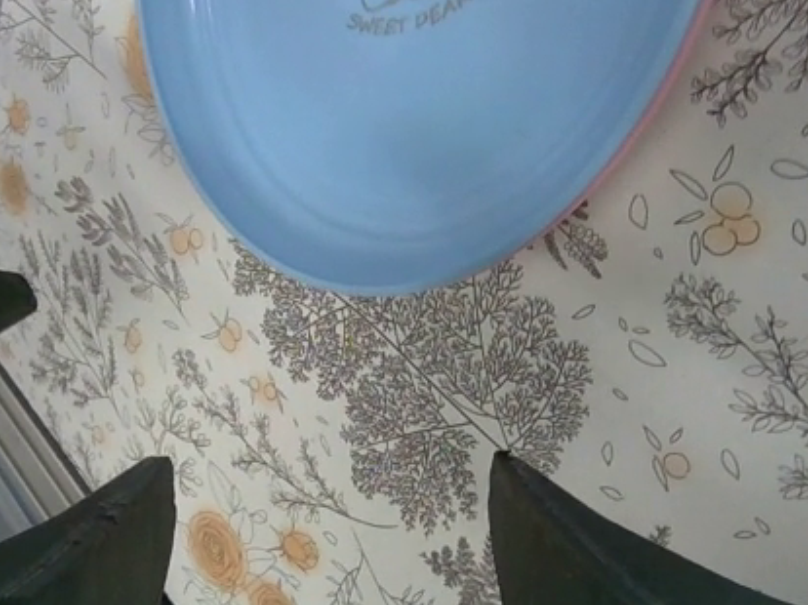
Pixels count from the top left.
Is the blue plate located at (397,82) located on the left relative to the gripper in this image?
No.
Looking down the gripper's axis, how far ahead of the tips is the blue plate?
131 mm.
